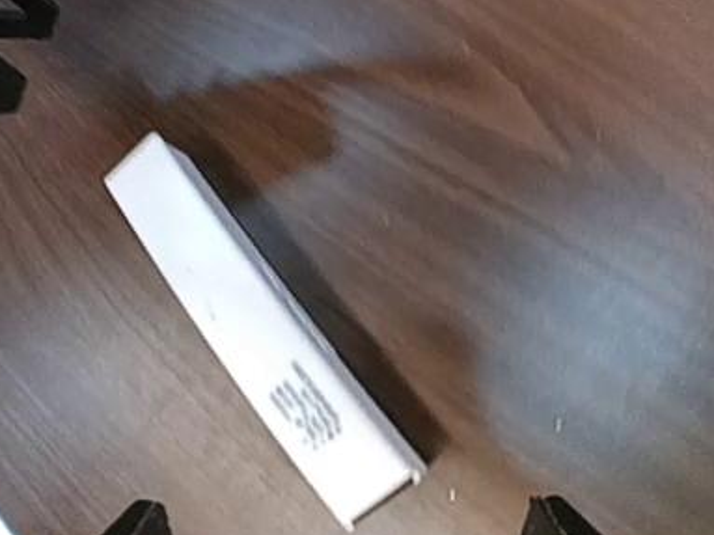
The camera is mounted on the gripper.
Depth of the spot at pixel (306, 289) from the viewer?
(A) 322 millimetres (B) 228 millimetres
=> B
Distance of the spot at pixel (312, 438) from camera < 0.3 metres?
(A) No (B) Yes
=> B
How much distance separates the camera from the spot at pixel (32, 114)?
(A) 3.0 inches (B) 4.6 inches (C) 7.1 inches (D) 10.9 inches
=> D
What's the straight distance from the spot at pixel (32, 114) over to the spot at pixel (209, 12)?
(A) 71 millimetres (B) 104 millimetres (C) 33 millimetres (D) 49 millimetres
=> B
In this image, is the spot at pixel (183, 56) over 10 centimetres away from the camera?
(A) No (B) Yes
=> B
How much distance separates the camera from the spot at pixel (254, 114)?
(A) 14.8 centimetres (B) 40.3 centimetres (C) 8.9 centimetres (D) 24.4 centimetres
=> D
